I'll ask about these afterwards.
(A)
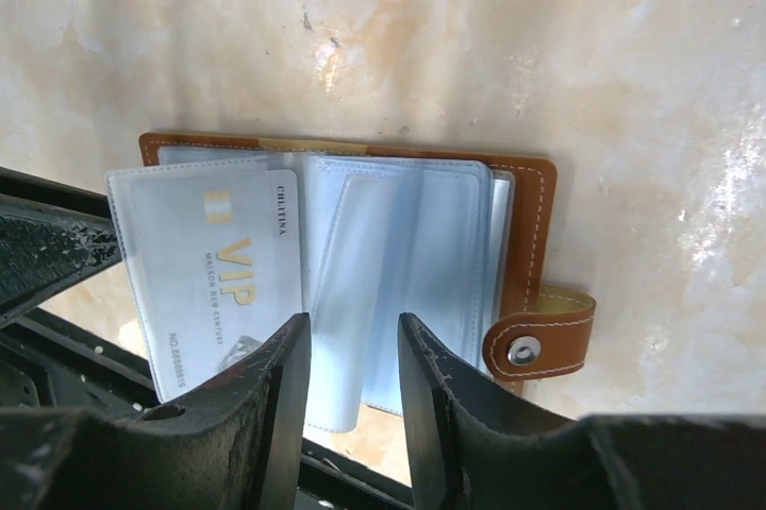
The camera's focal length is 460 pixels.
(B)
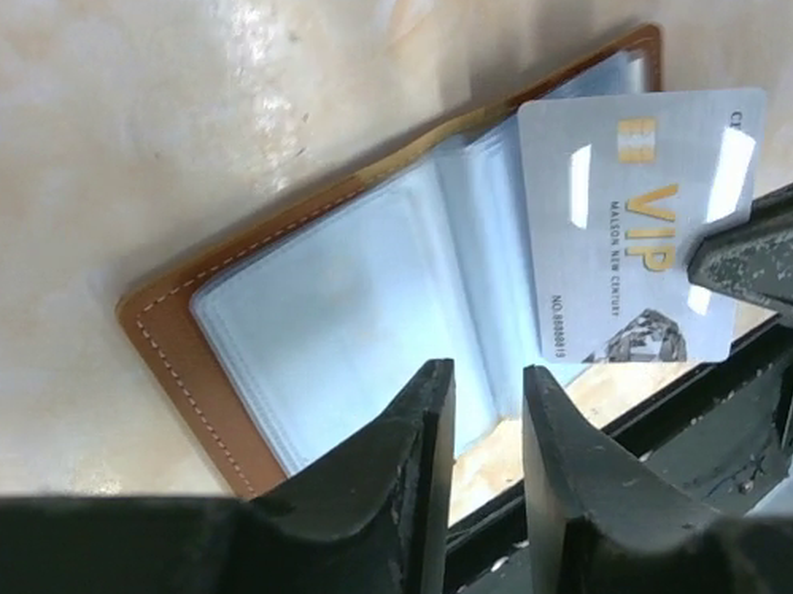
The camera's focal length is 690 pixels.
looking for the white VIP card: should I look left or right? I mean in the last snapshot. right
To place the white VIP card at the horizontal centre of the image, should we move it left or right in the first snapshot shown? right
